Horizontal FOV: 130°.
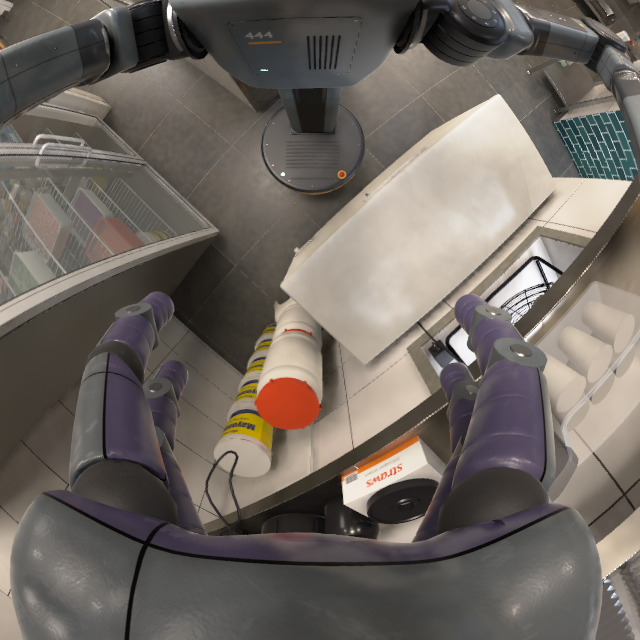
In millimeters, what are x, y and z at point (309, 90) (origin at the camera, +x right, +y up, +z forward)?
(-37, 799, 759)

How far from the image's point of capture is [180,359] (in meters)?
1.799

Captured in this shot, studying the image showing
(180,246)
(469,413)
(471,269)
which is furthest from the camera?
(180,246)

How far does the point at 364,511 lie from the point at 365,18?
0.754 metres

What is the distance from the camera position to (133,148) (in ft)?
4.988

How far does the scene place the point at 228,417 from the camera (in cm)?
124.4

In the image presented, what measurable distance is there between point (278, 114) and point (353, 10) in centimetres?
141.5

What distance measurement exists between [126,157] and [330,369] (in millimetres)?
1827

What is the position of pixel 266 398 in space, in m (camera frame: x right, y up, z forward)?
(-0.201, -0.295, 1.023)

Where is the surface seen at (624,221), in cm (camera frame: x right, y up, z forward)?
(57.8, 18.7, 28.6)

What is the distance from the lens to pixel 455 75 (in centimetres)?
133.0

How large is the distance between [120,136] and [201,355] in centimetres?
187.7

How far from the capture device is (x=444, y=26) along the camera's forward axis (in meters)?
0.195

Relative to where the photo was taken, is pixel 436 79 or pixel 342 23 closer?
pixel 342 23

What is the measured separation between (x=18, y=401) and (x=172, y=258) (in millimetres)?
947

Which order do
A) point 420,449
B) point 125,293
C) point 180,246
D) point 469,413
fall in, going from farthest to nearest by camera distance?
1. point 180,246
2. point 125,293
3. point 420,449
4. point 469,413

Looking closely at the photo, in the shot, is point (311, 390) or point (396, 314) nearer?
point (311, 390)

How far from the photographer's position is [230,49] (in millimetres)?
255

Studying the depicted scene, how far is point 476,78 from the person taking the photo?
1.320m

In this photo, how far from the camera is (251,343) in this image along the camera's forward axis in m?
2.145

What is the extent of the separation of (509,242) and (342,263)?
773 mm

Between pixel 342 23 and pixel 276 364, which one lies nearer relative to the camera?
pixel 342 23

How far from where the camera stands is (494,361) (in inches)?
3.18
